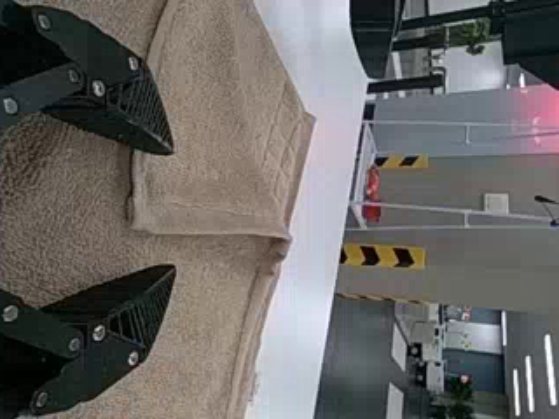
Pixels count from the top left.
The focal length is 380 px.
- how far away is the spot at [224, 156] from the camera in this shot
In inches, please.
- Looks like 10.4 inches.
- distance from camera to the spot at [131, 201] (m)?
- About 0.195 metres.
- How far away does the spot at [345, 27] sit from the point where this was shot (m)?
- Roughly 0.592 metres.
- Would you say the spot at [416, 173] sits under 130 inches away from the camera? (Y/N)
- Y.
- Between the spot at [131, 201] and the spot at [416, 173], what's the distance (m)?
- I get 2.260 metres.
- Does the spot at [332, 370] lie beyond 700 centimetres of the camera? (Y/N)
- N.
